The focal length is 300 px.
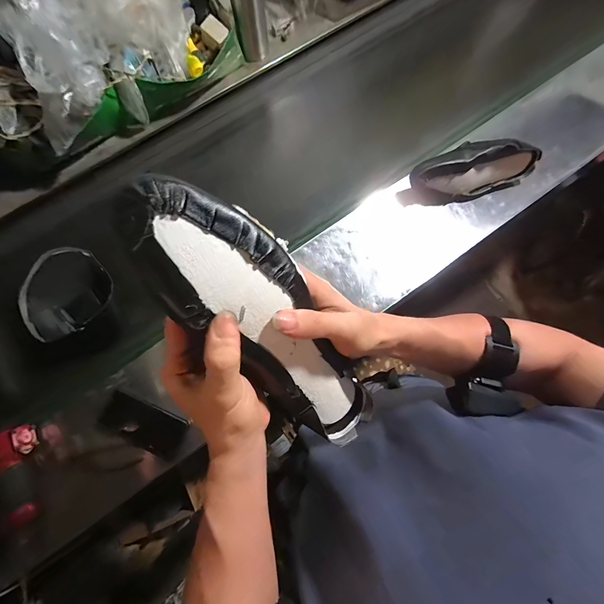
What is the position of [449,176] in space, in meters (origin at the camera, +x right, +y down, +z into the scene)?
(0.318, -0.272, 0.664)

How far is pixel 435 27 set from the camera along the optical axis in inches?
41.44

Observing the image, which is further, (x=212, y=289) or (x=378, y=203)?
(x=378, y=203)

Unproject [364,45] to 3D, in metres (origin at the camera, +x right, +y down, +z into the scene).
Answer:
(0.226, -0.934, 1.122)

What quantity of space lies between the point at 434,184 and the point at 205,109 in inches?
27.20

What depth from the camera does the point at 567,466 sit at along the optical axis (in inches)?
8.14

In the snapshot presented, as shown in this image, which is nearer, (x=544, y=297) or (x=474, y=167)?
(x=474, y=167)

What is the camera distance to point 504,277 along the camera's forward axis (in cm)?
132.0

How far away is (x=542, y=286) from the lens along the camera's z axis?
4.056ft

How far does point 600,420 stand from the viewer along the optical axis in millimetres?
236

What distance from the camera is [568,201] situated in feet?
3.390

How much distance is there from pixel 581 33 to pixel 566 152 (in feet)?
1.876

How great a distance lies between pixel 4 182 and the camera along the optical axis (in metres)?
0.711

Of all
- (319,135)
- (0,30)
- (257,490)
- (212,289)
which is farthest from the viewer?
(319,135)

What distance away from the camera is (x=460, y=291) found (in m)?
1.458

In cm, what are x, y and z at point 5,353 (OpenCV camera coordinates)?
(-70.5, 12.5, 69.7)

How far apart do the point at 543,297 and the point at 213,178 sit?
4.509 feet

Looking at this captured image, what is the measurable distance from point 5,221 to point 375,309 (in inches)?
37.10

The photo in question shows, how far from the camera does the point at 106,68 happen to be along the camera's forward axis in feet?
2.118

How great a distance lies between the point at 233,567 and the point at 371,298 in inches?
20.57

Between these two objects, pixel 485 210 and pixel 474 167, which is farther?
pixel 485 210

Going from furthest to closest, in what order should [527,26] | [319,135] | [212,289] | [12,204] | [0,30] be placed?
[319,135] > [527,26] > [12,204] > [0,30] > [212,289]

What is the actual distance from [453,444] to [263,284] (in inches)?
8.85
